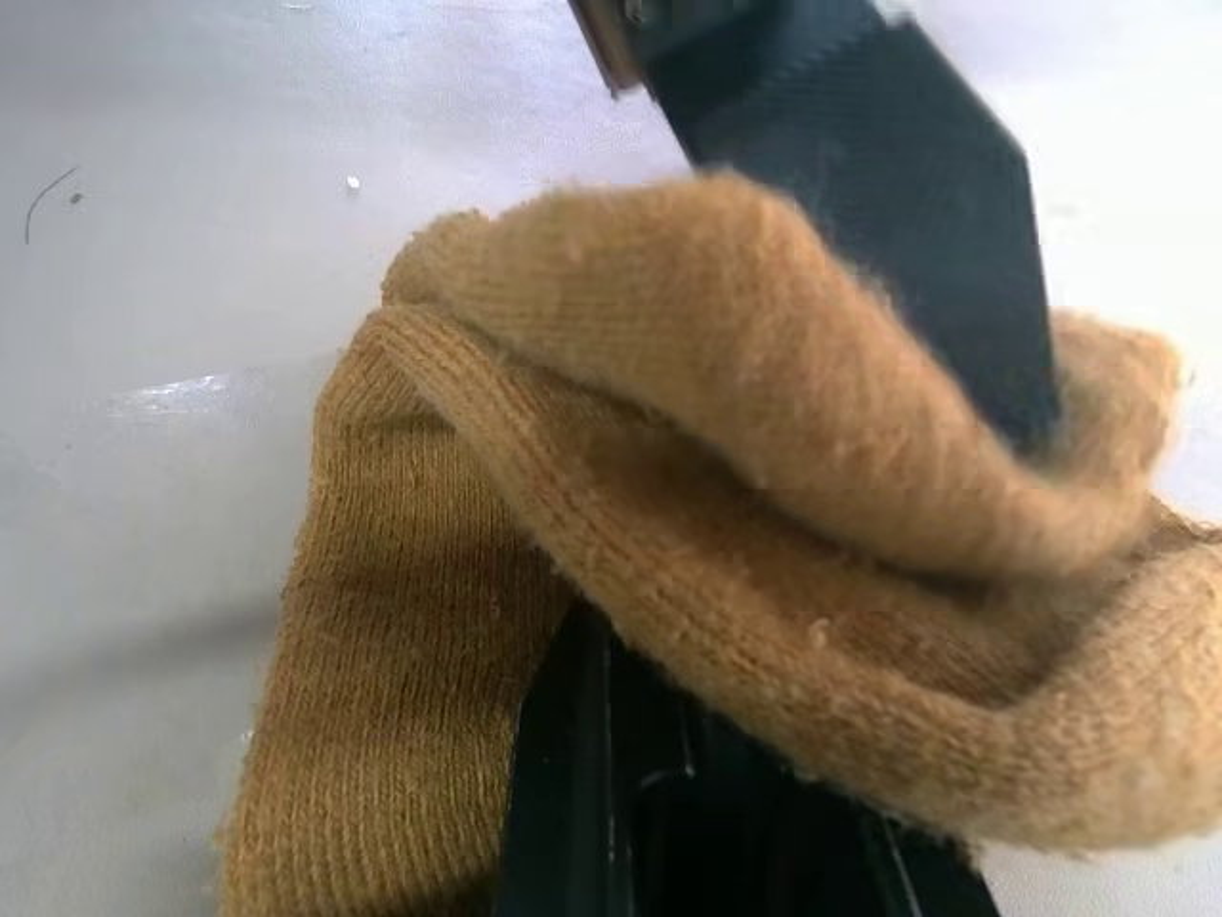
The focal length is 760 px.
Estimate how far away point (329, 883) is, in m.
0.067
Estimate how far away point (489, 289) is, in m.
0.064
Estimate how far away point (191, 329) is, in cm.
11.4
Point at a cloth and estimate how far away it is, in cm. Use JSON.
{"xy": [634, 396], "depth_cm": 6.0}
